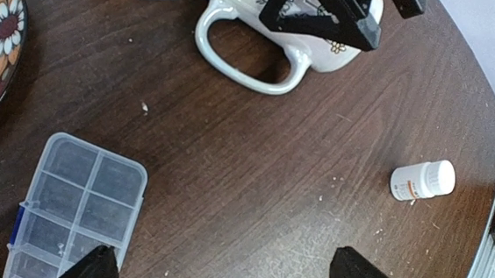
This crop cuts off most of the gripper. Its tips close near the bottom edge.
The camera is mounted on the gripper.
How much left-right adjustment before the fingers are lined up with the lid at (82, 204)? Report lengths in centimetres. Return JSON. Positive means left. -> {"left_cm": 8}
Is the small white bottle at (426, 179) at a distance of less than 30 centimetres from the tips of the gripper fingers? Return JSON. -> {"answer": true}
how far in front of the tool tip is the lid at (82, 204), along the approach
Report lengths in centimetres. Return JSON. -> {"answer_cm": 5}
